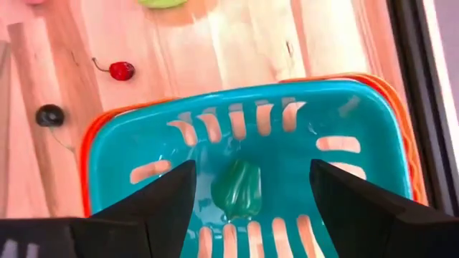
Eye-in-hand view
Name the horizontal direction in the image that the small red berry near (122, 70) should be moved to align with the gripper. right
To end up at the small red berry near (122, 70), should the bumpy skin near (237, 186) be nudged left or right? left
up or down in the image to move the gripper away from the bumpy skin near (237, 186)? up
